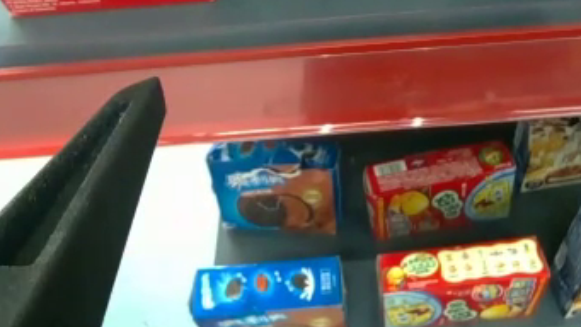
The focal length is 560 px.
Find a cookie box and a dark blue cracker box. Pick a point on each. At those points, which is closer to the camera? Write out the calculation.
Cookie box: at (435, 189), depth: about 53.2 cm
Dark blue cracker box: at (264, 307), depth: about 46.3 cm
Depths: 46.3 < 53.2
Closer to the camera: dark blue cracker box
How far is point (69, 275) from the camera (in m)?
0.085
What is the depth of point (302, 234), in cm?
58.4
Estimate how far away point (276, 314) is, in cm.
46.5
